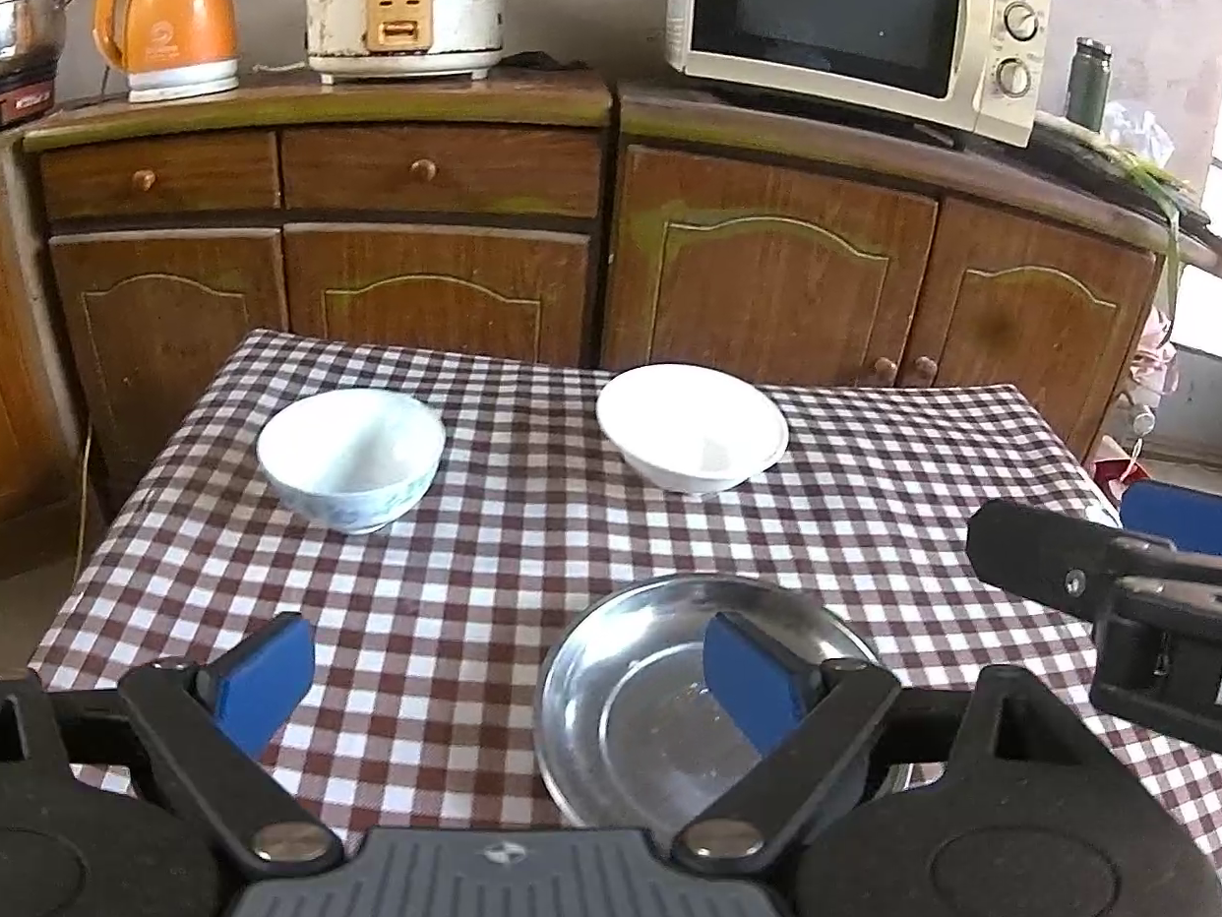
For the plain white bowl near (693, 440), the width is 15.2 cm.
distance from the table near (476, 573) to the plain white bowl near (693, 440) is roughly 23.3 cm
Going straight from the steel plate near (643, 730) to the blue-patterned bowl near (350, 459) covers 29.1 cm.
